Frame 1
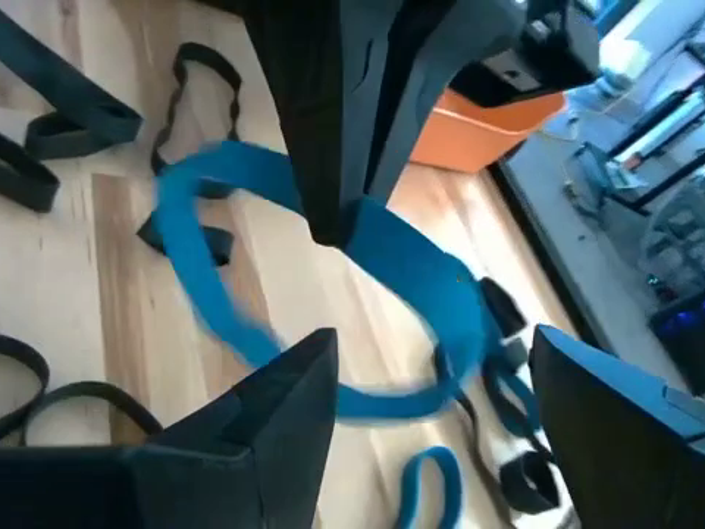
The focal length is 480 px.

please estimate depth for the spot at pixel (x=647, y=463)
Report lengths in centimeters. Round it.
6

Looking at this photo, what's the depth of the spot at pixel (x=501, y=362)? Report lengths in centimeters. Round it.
35

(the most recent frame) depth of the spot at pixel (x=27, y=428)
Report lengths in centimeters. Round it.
20

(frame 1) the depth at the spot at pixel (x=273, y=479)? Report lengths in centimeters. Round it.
7

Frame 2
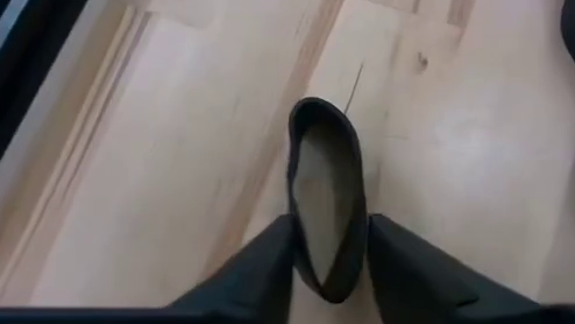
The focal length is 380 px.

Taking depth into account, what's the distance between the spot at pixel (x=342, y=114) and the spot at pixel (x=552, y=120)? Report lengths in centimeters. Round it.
7

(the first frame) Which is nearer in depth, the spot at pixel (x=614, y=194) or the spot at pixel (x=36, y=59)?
spot at pixel (x=36, y=59)

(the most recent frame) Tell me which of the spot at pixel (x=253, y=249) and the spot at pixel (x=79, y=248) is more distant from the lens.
spot at pixel (x=79, y=248)

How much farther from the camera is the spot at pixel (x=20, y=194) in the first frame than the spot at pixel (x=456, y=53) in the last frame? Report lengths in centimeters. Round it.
12

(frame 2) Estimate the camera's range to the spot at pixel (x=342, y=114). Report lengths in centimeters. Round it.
12

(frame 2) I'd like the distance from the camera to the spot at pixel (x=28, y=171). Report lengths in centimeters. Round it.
14

